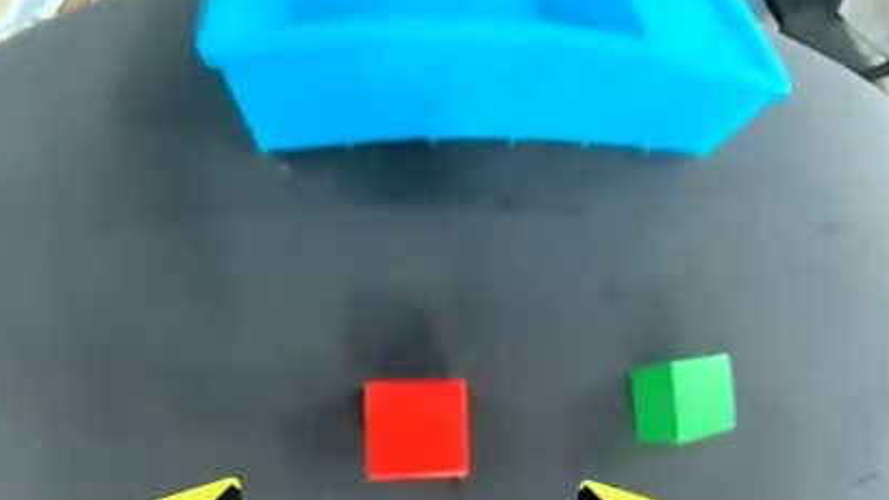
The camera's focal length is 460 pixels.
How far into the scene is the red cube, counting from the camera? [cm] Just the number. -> 13.4
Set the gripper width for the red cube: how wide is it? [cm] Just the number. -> 3.2
